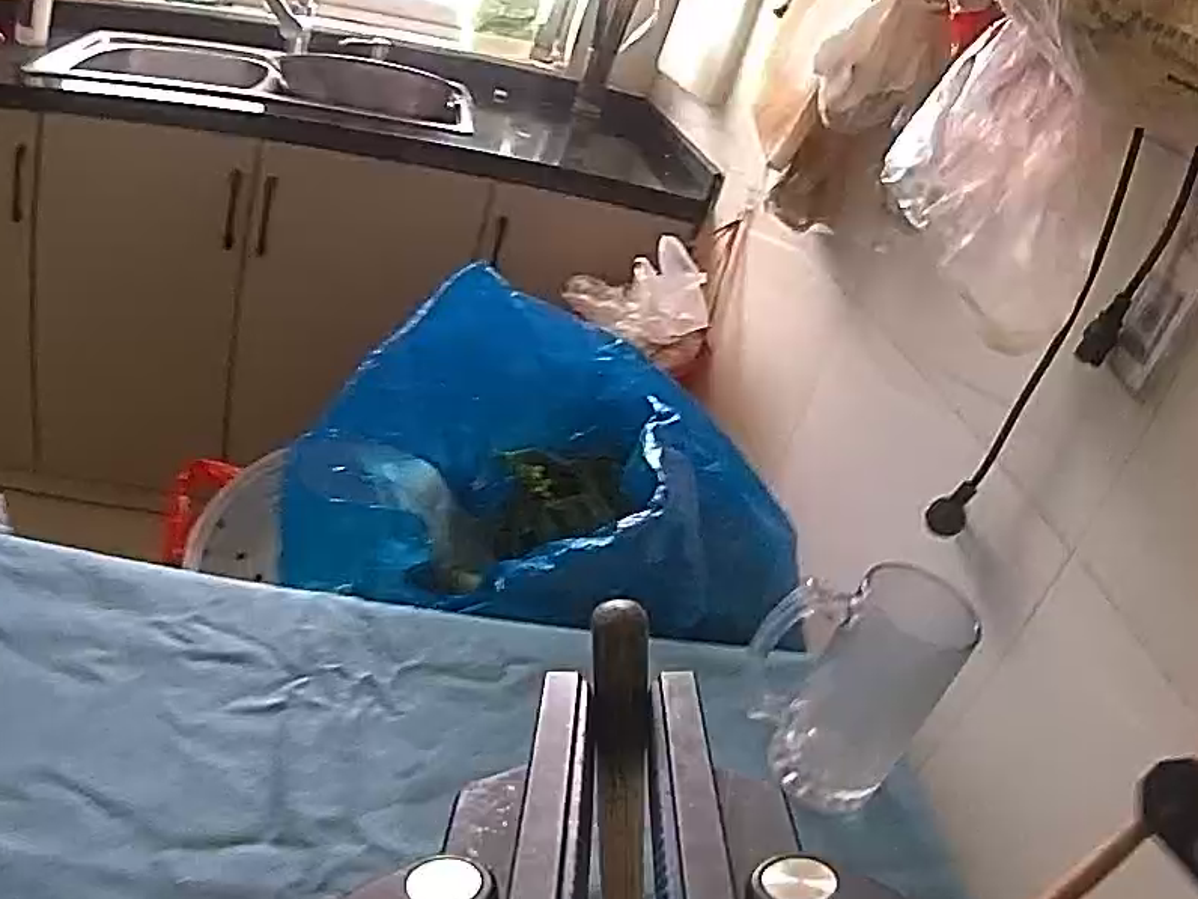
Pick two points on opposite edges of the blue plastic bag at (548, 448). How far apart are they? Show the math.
Actual span ≈ 39.7 cm
Edges: (322, 417), (757, 478)
Span in the image = √((757 − 322)² + (478 − 417)²) = 439 px
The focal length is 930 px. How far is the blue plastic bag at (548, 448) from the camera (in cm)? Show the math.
Depth = focal length × actual span ÷ span in the image = 930 × 39.7 ÷ 439 = 84.1 cm
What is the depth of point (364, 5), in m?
1.729
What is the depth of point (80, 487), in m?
1.509
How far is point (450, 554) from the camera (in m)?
0.833
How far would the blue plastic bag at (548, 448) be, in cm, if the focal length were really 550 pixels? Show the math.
Depth = focal length × actual span ÷ span in the image = 550 × 39.7 ÷ 439 = 49.7 cm
